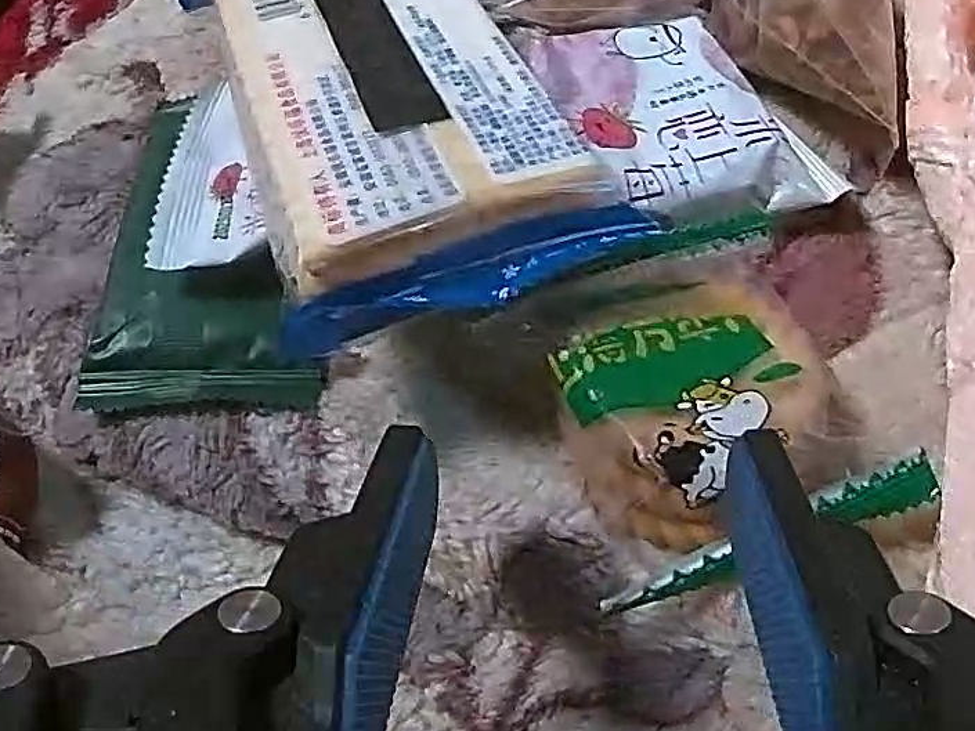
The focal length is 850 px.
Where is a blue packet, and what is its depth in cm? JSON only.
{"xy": [491, 270], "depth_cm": 14.3}
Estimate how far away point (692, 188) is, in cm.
17.7
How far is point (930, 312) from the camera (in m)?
0.185
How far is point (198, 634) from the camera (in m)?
0.074
